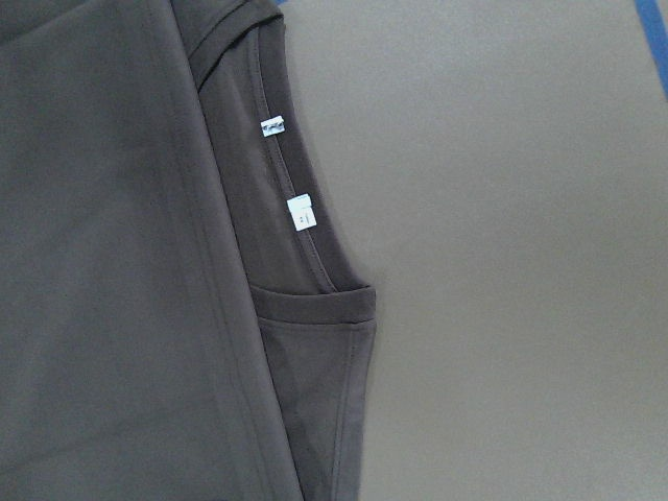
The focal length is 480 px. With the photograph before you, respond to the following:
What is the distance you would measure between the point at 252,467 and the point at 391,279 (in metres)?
0.135

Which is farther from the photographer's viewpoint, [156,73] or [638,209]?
[156,73]

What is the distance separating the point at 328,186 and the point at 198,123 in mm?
88

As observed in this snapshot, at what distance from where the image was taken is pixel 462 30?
0.264 m

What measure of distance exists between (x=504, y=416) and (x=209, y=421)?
16.7cm

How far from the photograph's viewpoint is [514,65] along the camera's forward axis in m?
0.258

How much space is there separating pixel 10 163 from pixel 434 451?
0.319m

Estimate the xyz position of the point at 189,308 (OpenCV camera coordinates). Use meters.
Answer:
(-0.087, 0.036, 0.289)

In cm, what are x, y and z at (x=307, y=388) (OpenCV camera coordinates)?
(-1.6, 8.0, 27.5)

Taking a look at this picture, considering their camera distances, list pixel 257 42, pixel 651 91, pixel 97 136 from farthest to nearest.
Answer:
pixel 97 136 → pixel 257 42 → pixel 651 91

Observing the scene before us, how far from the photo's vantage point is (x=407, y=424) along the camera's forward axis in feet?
0.870

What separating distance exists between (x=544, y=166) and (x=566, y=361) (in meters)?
0.103

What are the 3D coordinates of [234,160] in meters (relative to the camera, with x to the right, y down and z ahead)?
(-0.060, -0.053, 0.286)

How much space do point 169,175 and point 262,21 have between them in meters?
0.107

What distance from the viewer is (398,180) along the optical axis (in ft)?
0.882

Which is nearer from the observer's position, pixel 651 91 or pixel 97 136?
pixel 651 91

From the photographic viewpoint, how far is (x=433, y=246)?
0.265m

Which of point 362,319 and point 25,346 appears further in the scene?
point 25,346

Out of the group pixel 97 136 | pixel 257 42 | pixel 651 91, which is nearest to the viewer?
pixel 651 91

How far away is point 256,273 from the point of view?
283mm

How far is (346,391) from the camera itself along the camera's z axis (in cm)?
27.0

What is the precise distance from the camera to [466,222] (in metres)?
0.262

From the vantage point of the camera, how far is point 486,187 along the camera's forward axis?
26.0 centimetres
